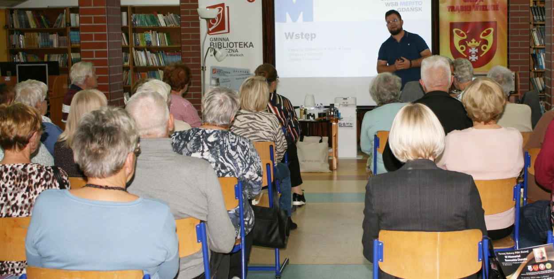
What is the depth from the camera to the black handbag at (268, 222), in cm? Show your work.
Edge pixels: (274, 202), (274, 248)
Actual size parallel to the image plane ~ 26.3 cm
Size in pixels = 248 - 202 = 46 px
Focal length ~ 510 px
Distance = focal length * actual size / size in pixels = 510 * 26.3 / 46 = 291.6 cm
